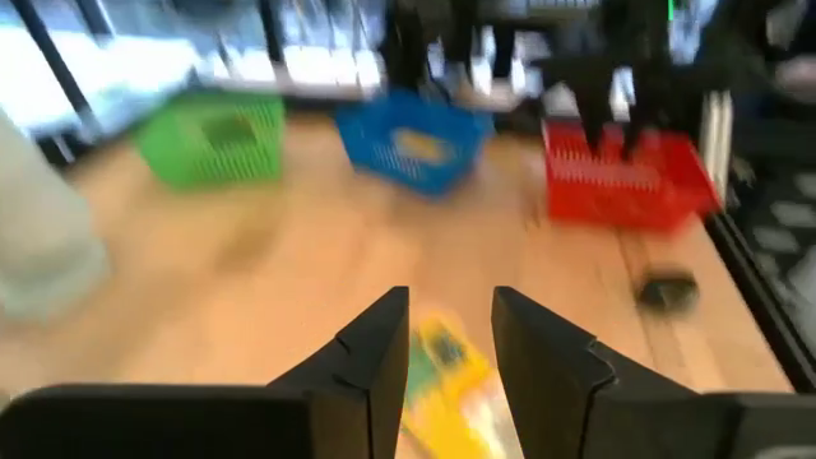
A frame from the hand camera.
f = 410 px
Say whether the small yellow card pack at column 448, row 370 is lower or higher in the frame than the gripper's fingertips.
In the frame, the small yellow card pack at column 448, row 370 appears lower than the gripper's fingertips.
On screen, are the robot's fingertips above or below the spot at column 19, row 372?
In the photo, the robot's fingertips are above the spot at column 19, row 372.
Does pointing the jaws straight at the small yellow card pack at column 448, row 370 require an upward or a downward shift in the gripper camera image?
For the fingers to point right at the small yellow card pack at column 448, row 370, the wrist-cam view says move down.
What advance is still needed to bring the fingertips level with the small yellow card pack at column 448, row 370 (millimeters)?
The along-axis distance from the fingertips to the small yellow card pack at column 448, row 370 works out to 142 mm.
